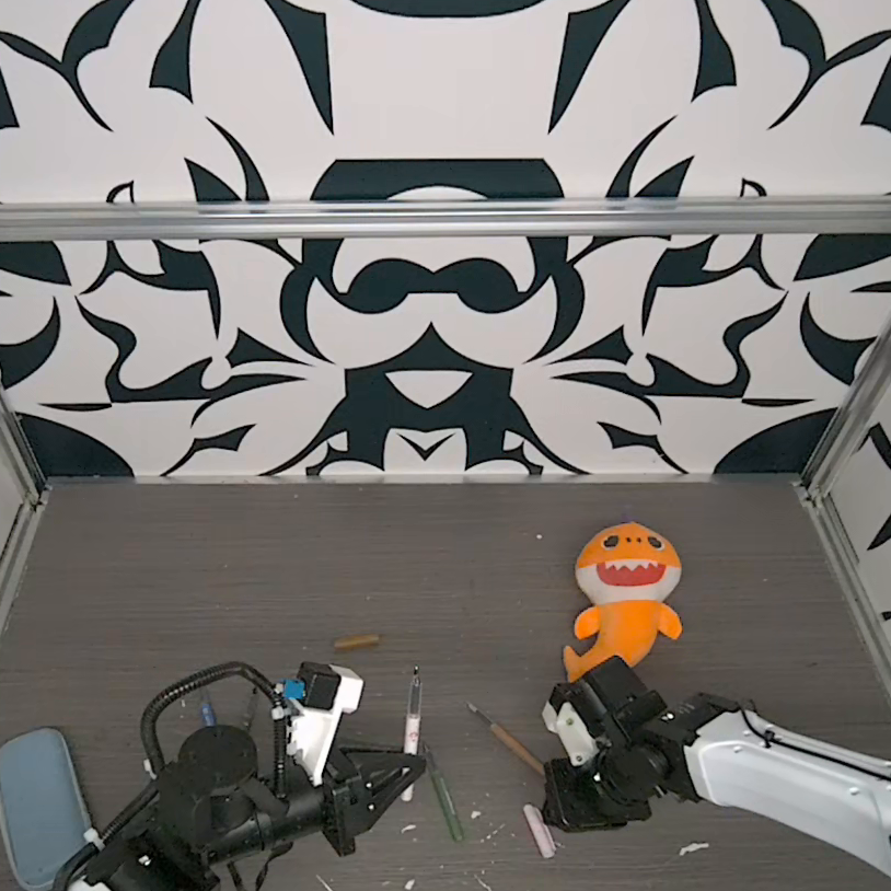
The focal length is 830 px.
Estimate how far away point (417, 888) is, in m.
0.866
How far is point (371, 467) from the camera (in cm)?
129.1
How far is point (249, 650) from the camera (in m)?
1.060
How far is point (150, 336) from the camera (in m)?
1.111
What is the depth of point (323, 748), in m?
0.662
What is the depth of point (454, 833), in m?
0.897
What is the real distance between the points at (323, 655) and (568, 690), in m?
0.377
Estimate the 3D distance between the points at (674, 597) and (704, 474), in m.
0.339
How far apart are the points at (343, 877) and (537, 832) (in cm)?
21.3
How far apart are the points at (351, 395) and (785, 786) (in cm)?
80.3
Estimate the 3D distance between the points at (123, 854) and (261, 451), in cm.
76.4
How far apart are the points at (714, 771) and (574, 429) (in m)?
0.719
